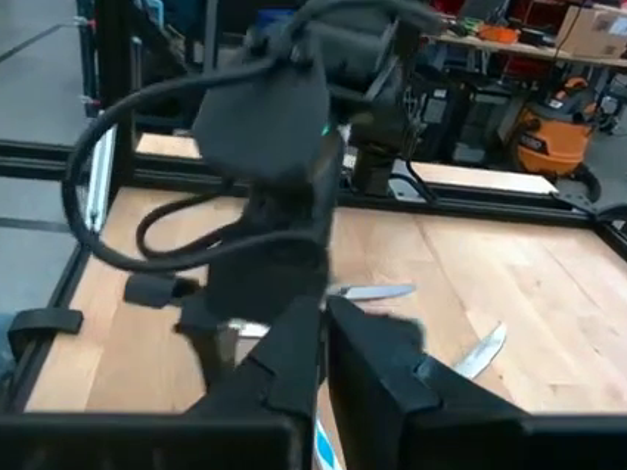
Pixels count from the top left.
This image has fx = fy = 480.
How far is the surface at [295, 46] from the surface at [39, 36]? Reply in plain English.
It comes to 4.92 meters.
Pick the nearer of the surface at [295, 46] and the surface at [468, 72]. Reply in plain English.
Going with the surface at [295, 46].
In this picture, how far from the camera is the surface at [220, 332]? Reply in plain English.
Close to 0.29 meters.
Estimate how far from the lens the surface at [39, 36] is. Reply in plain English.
It's roughly 4.11 meters from the lens.
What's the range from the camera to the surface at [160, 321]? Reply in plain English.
It's roughly 0.45 meters from the lens.
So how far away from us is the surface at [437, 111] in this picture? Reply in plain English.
It's 2.97 meters away.
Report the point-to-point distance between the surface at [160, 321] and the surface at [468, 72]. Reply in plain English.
I'd say 3.14 meters.
